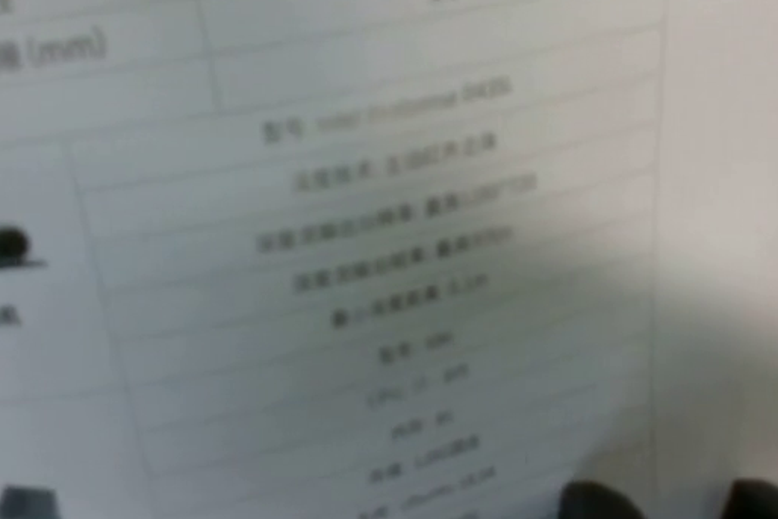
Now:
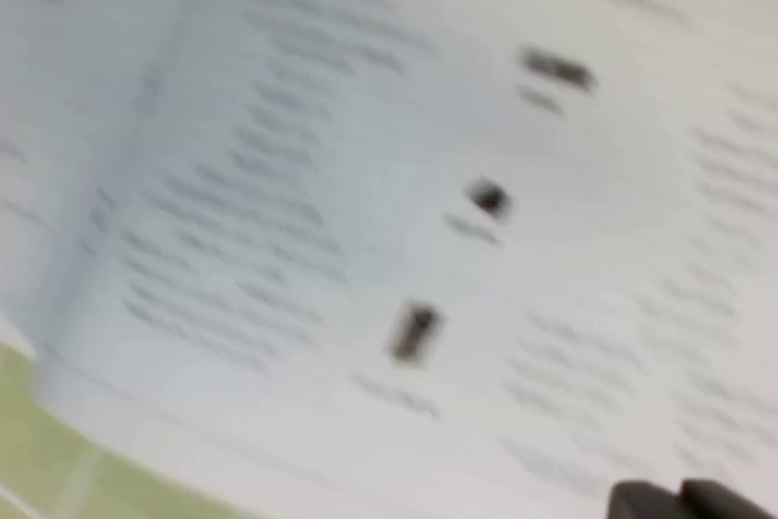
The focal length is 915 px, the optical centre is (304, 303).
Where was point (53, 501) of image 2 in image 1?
out of view
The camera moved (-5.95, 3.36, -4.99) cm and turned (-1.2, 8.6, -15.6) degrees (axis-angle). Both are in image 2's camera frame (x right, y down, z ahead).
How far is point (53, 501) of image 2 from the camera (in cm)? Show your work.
Match in image 1: out of view, so can't triangulate
Depth by eye ≈ 26.5 cm
